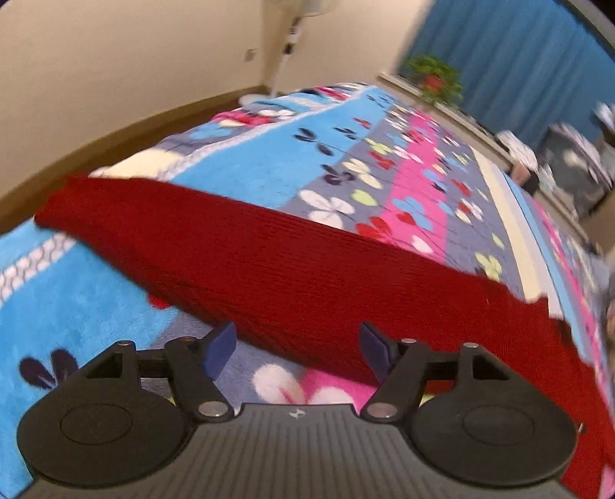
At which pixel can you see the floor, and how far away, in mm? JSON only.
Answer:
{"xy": [142, 142], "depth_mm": 1114}

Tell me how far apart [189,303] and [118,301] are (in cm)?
5.1

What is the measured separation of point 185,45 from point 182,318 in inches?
55.27

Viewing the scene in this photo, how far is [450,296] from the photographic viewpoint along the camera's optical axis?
0.276 metres

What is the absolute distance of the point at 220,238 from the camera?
0.220 metres

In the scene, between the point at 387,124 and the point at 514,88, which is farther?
the point at 514,88

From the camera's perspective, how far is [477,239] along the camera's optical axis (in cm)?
44.1

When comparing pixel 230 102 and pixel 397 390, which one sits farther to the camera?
pixel 230 102

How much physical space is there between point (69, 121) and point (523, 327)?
1.421 meters

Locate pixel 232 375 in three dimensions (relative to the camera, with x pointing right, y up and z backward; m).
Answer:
(-0.041, -0.075, -0.166)

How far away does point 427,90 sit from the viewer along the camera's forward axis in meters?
1.406

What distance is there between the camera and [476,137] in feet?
4.724

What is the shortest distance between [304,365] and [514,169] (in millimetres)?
1940

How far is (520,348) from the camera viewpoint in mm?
259

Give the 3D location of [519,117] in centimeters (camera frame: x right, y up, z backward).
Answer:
(179.0, 112.8, -158.3)

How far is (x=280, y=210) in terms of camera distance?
28.8cm

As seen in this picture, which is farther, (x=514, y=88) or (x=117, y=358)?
(x=514, y=88)

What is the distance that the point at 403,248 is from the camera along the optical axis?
0.990ft
